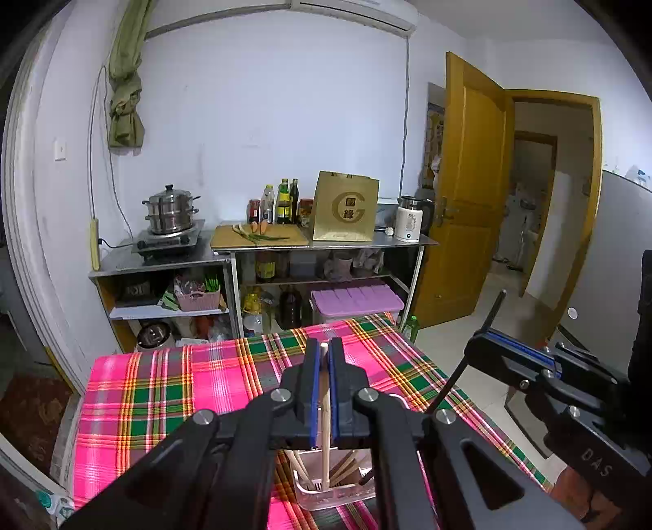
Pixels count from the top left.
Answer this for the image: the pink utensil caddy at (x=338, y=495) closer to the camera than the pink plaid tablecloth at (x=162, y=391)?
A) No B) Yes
B)
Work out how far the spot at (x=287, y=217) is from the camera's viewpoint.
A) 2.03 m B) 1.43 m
B)
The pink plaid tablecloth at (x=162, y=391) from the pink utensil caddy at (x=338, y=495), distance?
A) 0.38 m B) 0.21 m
A)
